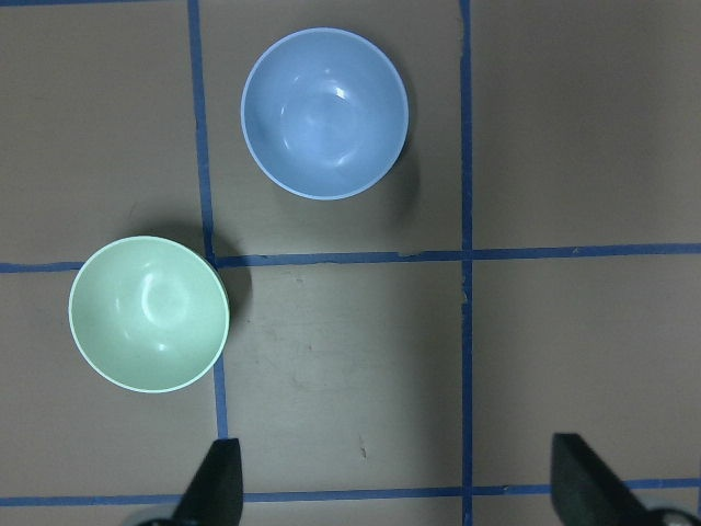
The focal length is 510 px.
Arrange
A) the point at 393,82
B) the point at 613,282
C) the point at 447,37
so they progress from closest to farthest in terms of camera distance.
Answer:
the point at 393,82
the point at 447,37
the point at 613,282

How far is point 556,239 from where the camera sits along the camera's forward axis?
18.83 inches

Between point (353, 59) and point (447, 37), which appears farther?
point (447, 37)

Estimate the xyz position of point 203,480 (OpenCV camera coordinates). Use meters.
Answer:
(-0.036, 0.052, 0.122)

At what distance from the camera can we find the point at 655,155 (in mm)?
468

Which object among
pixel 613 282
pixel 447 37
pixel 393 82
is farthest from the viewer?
pixel 613 282

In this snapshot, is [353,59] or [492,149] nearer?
[353,59]

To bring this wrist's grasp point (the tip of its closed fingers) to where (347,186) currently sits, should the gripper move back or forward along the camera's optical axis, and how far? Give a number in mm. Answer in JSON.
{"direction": "forward", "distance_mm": 270}

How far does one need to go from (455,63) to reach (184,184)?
0.271 m

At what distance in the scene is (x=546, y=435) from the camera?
1.653 feet

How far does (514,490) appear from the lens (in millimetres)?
511

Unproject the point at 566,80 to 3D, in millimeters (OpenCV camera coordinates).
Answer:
(193, -167, 459)

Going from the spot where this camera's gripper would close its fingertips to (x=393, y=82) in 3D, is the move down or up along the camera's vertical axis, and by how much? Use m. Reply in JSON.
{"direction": "up", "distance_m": 0.205}

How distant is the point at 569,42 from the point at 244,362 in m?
0.422

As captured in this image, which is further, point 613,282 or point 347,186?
point 613,282

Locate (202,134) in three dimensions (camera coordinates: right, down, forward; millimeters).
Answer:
(-139, -120, 465)

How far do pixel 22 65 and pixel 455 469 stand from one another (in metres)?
0.559

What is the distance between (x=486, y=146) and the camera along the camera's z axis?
46.7 cm

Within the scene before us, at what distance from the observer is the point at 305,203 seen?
47.4 cm

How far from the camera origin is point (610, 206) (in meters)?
0.474

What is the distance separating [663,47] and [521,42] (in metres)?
0.128

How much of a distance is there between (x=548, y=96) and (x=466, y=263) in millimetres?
168

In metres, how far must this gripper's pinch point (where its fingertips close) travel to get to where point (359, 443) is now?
0.365

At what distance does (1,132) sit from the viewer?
46.5 centimetres

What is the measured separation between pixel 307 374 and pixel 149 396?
0.157 m

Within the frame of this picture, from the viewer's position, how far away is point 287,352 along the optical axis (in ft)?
1.618

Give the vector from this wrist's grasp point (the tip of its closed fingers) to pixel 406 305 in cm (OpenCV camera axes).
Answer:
(3.9, -1.9, 32.6)
